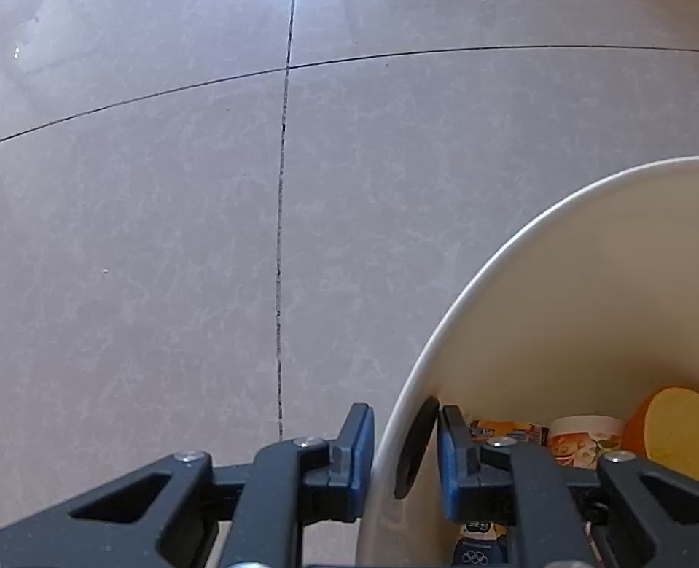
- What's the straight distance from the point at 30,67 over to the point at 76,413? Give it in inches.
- Around 18.1 inches.
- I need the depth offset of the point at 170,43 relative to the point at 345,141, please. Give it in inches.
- Around 3.1 inches.
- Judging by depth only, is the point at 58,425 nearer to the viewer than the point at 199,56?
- Yes.
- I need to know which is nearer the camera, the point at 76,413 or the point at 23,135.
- The point at 76,413.
